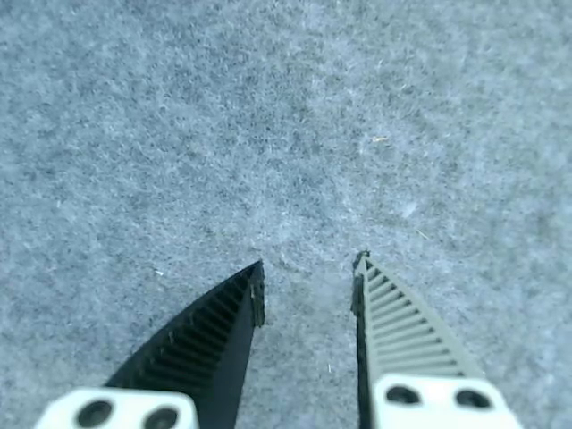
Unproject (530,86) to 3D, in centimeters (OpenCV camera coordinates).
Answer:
(7.8, -4.1, 12.9)

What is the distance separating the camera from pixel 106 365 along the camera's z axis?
0.157 metres

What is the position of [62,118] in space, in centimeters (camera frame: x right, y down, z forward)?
(-7.6, -3.3, 13.9)

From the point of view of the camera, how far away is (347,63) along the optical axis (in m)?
0.130

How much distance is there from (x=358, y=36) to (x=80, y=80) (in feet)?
0.304

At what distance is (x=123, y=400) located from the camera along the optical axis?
0.234ft

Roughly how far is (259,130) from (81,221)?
0.072 m

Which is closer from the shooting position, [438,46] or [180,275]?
[438,46]

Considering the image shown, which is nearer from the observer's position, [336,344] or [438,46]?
[438,46]

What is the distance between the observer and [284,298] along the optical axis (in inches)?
5.78

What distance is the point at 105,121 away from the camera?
13.8 centimetres

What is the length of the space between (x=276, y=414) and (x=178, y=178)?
9.8 centimetres

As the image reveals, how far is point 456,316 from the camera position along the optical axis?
0.479 ft

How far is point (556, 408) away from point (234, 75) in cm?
16.9

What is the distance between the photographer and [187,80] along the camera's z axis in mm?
134

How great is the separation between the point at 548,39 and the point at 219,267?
13.1 cm

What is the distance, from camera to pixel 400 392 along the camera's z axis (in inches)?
2.79

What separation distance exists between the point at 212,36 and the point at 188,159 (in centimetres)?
4.1

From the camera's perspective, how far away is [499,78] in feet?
0.422

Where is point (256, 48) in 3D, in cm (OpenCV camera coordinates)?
(-0.9, -5.4, 13.1)
